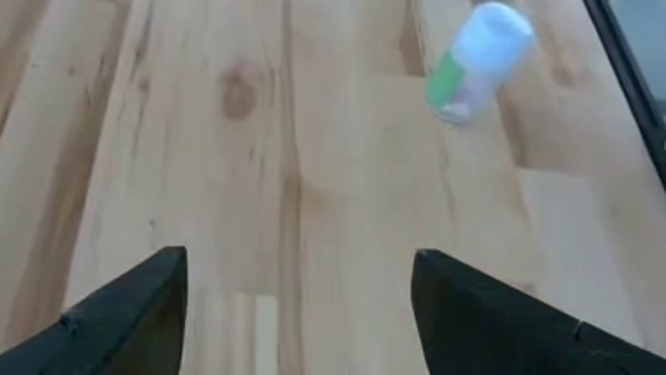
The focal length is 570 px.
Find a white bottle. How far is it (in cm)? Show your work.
Pixel: (492, 43)
Opposite edges: (438, 117), (514, 11)
Size in the image = √((514 − 438)² + (117 − 11)²) = 130 px
Physical size ≈ 6.8 cm
Depth = focal length × physical size / size in the image = 570 × 6.8 / 130 = 29.8 cm
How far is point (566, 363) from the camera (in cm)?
6.5
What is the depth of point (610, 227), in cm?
30.5
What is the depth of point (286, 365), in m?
0.234
